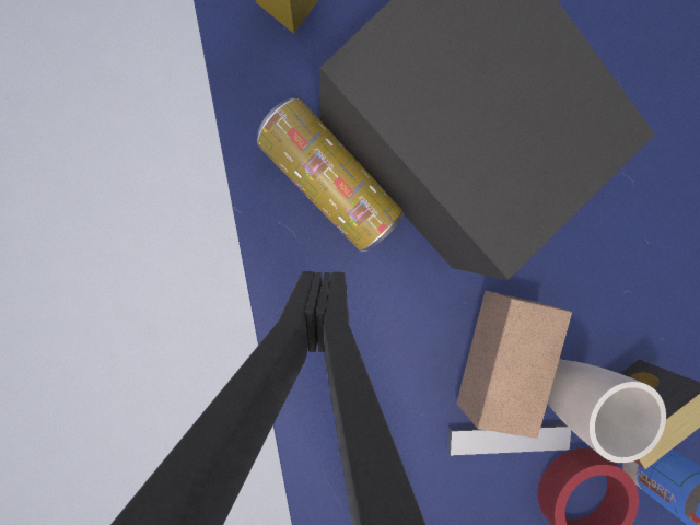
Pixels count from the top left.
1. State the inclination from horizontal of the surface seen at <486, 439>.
0 deg
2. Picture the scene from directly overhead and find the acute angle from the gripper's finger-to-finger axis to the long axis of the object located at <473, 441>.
1 deg
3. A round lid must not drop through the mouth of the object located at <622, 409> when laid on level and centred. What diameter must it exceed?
6 centimeters
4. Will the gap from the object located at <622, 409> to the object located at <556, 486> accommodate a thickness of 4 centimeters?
Yes
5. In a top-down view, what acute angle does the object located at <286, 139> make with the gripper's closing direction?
45 deg
